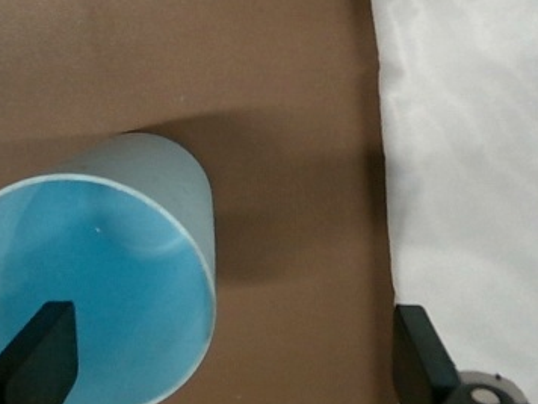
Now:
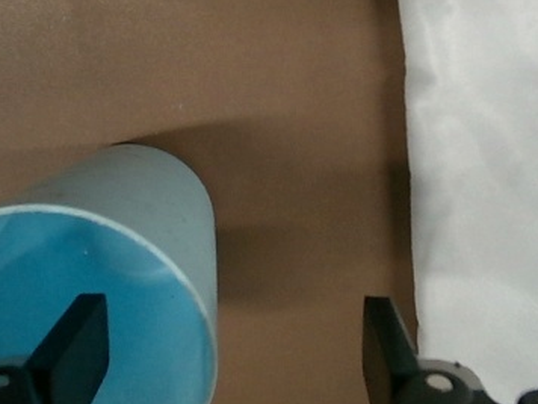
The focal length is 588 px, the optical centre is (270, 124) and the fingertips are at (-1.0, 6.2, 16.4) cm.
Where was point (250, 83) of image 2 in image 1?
[243, 78]
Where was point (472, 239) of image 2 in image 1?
[440, 214]
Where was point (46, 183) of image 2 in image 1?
[68, 162]
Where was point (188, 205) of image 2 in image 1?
[190, 182]
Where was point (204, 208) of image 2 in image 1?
[204, 187]
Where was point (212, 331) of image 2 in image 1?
[212, 292]
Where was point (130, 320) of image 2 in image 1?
[138, 287]
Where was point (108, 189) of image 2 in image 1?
[122, 166]
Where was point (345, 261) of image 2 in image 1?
[328, 236]
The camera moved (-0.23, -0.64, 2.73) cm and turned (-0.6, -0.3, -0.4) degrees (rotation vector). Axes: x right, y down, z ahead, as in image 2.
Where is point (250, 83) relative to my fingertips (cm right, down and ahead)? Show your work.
Same point in image 1: (243, 78)
Lens distortion: small
With the camera's turn undone = (243, 78) rotated by (0.6, 0.3, 0.4) degrees = (246, 72)
Parallax in y = 72 − 83 = -11 px
Pixels from centre = 72 − 124 = -52 px
Depth = (focal length × move down − pixels from centre × move ahead) / parallax = (588 × (-0.64) − (-52) × 2.73) / (-11) = (-376.32 − (-141.96)) / (-11) = -234.36 / (-11) = 21.3 cm
Right of the camera = (x − centre x) × depth / focal length = (250 − 270) × 21.3 / 588 = -0.7 cm
Down from the camera = (y − centre y) × depth / focal length = (83 − 124) × 21.3 / 588 = -1.5 cm
Offset = (right, down, depth) − fingertips = (-0.7, -1.5, 21.3) − (-1.0, 6.2, 16.4) = (0.3, -7.7, 4.9) cm
Between the fingers? no
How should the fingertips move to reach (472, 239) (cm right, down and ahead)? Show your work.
Same point in image 1: (440, 214)
Lens distortion: small
With the camera's turn undone = (440, 214) rotated by (0.6, 0.3, 0.4) degrees = (442, 209)
Parallax in x = 442 − 472 = -30 px
Pixels from centre = 442 − 270 = 172 px
Depth = (focal length × move right − pixels from centre × move ahead) / parallax = (588 × (-0.23) − 172 × 2.73) / (-30) = (-135.24 − 469.56) / (-30) = -604.8 / (-30) = 20.2 cm
Right of the camera = (x − centre x) × depth / focal length = (472 − 270) × 20.2 / 588 = 6.9 cm
Down from the camera = (y − centre y) × depth / focal length = (239 − 124) × 20.2 / 588 = 4.0 cm
Offset = (right, down, depth) − fingertips = (6.9, 4.0, 20.2) − (-1.0, 6.2, 16.4) = (7.9, -2.2, 3.8) cm
Between the fingers? no
